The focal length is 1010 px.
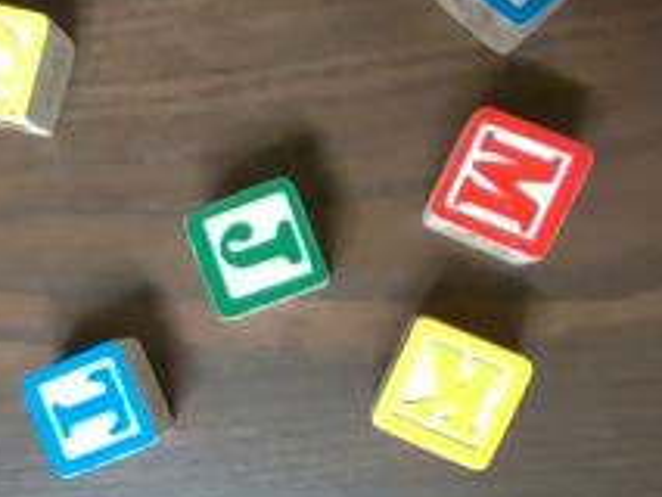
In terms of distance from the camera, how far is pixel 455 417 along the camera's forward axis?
26.5cm

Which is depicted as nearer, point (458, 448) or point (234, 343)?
point (458, 448)

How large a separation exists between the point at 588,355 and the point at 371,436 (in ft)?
0.200

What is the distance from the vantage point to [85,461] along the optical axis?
0.870ft

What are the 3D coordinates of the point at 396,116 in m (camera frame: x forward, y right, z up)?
(0.300, 0.016, 0.037)

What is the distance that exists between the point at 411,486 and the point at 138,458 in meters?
0.078

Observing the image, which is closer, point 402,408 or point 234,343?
point 402,408

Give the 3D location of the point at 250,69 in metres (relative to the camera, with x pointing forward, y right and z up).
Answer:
(0.302, -0.024, 0.052)

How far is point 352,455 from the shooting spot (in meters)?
0.295

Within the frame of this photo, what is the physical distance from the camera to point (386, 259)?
0.298m

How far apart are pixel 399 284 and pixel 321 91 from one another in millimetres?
59

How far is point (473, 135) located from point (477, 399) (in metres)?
0.066

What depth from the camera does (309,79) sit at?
0.302 metres

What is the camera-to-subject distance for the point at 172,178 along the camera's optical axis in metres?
0.300

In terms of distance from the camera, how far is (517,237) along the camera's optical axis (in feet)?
0.877

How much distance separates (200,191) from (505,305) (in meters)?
0.090

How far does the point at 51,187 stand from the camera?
11.82 inches

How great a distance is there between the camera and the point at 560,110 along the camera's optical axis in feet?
0.985

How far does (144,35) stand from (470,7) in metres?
0.092

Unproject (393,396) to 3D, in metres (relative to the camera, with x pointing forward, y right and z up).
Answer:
(0.266, 0.015, -0.038)
